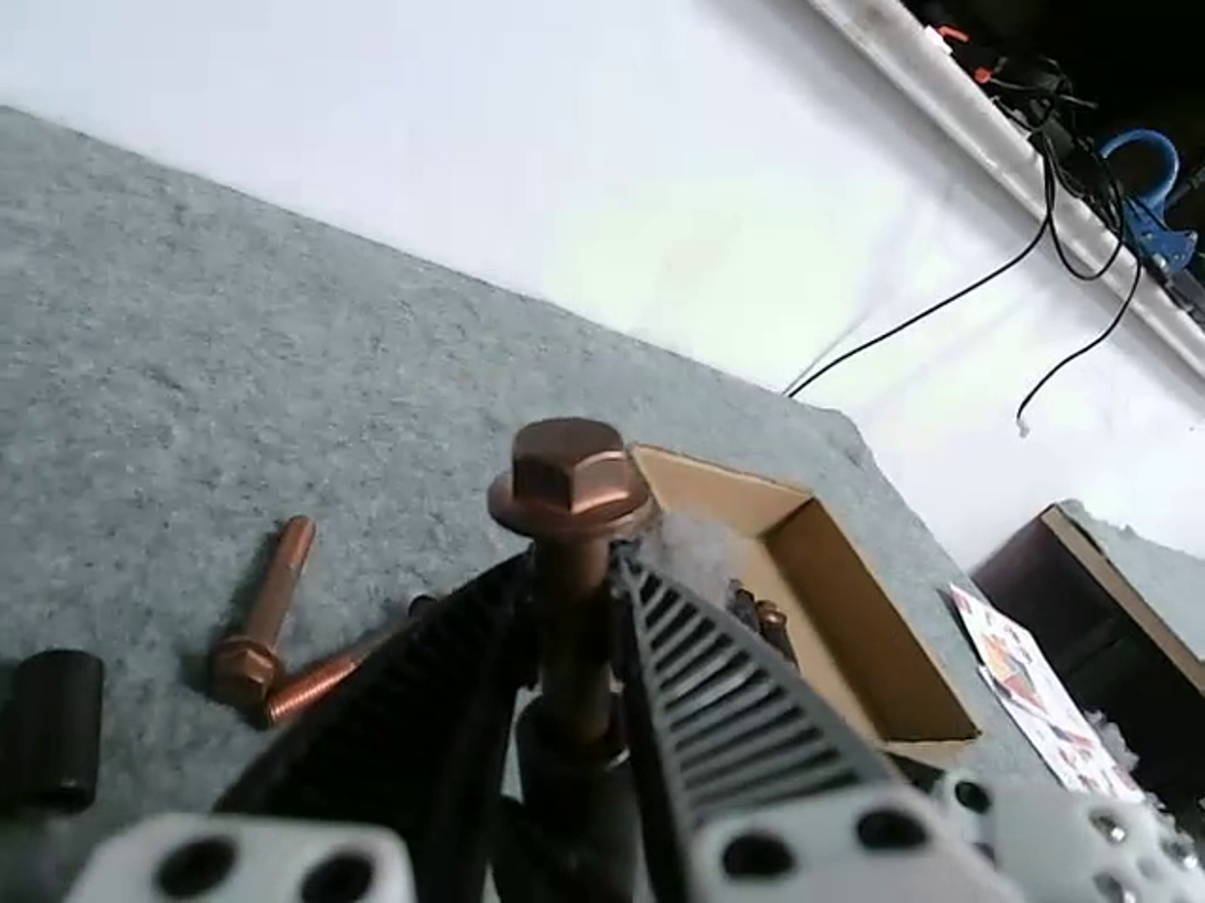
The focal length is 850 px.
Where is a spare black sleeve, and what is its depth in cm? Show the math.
Pixel: (48, 725)
Endpoints: (52, 649), (52, 811)
Span in the image = 811 - 649 = 162 px
Actual span: about 3.6 cm
Depth = focal length * actual span / span in the image = 850 * 3.6 / 162 = 18.9 cm
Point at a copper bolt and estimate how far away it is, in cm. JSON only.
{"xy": [571, 480], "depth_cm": 11.5}
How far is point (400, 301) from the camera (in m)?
0.46
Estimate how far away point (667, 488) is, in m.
0.42
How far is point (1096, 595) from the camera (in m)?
1.22
